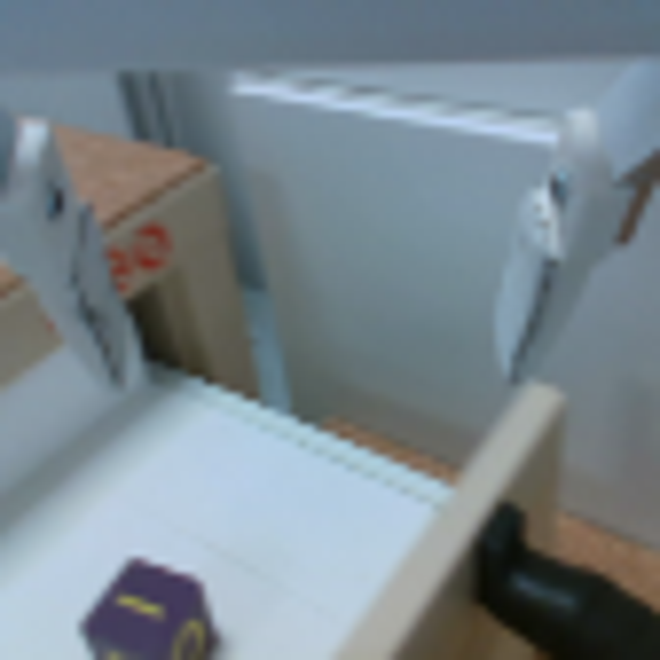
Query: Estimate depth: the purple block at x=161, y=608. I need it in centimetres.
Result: approx. 30.7 cm
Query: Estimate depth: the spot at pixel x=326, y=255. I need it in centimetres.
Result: approx. 49.0 cm
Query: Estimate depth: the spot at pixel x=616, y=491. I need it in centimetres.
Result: approx. 44.7 cm
